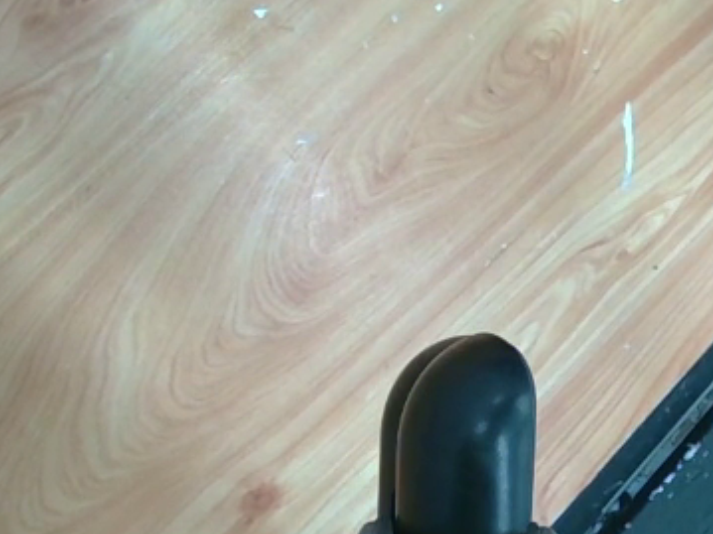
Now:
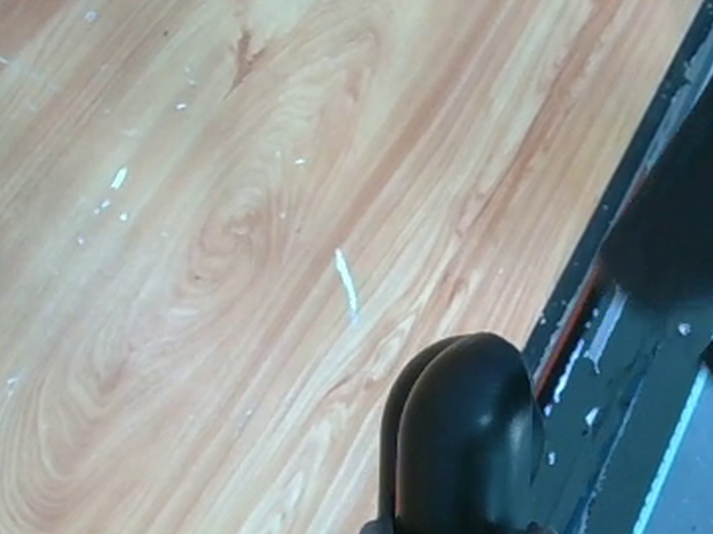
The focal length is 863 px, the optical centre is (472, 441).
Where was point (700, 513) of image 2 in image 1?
out of view
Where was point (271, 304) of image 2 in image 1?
[551, 141]
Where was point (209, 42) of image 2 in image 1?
out of view
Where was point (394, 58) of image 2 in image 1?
out of view
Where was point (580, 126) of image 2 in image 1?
out of view
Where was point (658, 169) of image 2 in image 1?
moved
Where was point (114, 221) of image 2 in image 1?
[429, 9]
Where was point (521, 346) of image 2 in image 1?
out of view
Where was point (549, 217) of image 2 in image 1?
out of view
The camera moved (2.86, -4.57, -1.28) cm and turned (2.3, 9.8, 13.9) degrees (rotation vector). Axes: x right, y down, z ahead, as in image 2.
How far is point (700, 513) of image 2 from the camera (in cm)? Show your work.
In image 1: out of view, so can't triangulate
Estimated depth: about 61.6 cm
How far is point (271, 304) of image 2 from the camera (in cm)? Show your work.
In image 1: (551, 141)
Lens distortion: small
Without the rotation = (551, 141) rotated by (-2.3, -9.8, -13.9) degrees = (335, 185)
Shift in y = 185 - 304 = -119 px
Pixels from centre = 185 - 441 = -256 px
Depth = (focal length * move down - pixels from centre * move ahead) / shift = (863 * (-4.57) - (-256) * (-1.28)) / (-119) = (-3943.91 - 327.68) / (-119) = -4271.59 / (-119) = 35.9 cm
